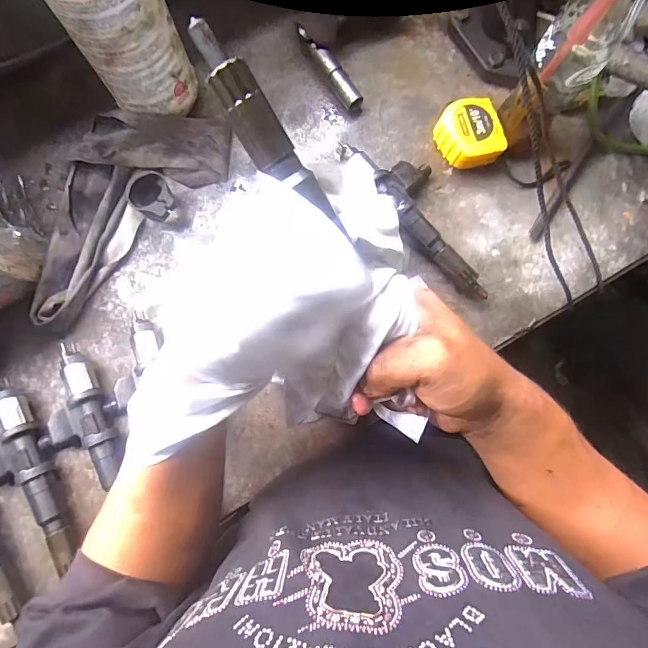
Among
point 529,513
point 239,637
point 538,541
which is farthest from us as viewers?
point 529,513

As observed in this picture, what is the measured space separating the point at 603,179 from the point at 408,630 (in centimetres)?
46.6

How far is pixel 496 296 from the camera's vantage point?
1.362ft

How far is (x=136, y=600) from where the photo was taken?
254mm

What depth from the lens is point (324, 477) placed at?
30.0cm

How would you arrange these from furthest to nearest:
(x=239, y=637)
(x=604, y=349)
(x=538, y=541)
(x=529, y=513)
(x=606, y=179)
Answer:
(x=604, y=349), (x=606, y=179), (x=529, y=513), (x=538, y=541), (x=239, y=637)

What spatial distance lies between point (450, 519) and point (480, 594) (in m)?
0.057

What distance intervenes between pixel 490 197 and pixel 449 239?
65 millimetres

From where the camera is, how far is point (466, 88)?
455 millimetres

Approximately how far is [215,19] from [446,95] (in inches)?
10.88

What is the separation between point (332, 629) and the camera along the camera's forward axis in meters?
0.165

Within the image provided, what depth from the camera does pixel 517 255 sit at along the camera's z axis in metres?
0.424

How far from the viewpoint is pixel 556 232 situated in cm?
43.2

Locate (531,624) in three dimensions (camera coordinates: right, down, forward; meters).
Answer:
(0.081, 0.118, 0.162)

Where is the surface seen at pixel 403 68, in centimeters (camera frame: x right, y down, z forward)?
(8.8, -28.4, 45.7)

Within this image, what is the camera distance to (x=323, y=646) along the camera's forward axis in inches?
6.23

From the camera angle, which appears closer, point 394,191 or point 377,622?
point 377,622

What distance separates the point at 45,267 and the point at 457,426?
15.71 inches

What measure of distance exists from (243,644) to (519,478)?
180 mm

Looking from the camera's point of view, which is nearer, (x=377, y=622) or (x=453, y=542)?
(x=377, y=622)

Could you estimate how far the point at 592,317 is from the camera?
118.8 cm

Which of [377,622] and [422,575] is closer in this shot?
[377,622]

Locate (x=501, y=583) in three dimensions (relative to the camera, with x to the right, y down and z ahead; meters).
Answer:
(0.079, 0.116, 0.183)
